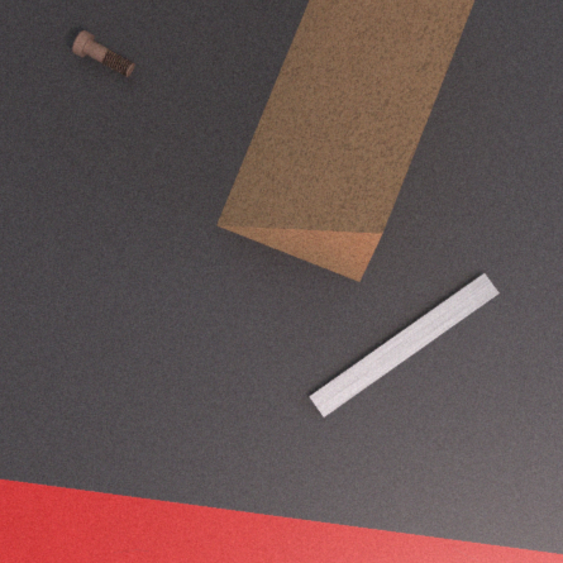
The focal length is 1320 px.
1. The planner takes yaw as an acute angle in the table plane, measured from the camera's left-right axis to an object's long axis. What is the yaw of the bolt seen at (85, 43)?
Around 30 degrees
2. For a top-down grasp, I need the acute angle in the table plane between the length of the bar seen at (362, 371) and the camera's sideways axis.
Around 35 degrees
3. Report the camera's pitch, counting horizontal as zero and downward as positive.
Around 81 degrees
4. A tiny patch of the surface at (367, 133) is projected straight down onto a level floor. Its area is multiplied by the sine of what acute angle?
Around 30 degrees
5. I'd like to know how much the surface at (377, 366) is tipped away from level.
Around 0 degrees
